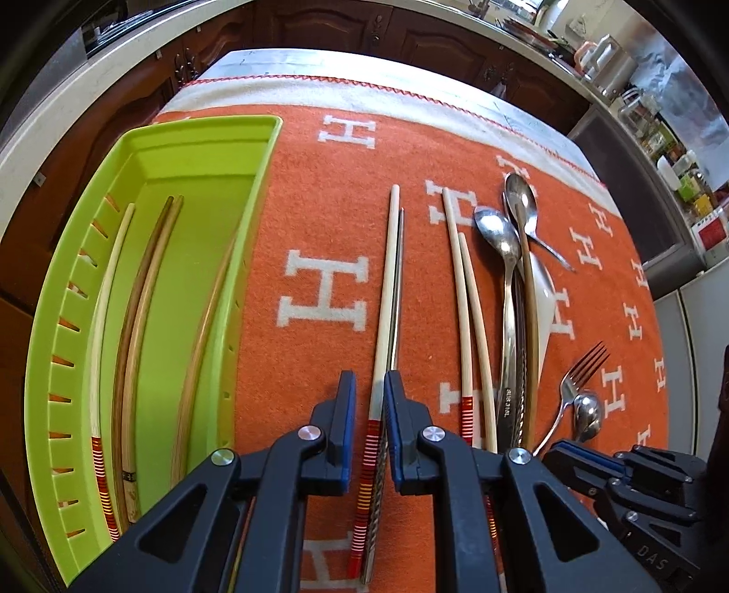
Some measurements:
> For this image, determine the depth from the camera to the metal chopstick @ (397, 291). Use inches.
~6.1 inches
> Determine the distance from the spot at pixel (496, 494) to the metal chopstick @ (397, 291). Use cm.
~11.5 centimeters
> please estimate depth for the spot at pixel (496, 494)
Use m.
~0.062 meters
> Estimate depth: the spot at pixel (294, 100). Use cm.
~20.6 centimeters
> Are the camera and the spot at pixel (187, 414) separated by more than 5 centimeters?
yep
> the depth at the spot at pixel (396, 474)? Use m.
~0.069 meters
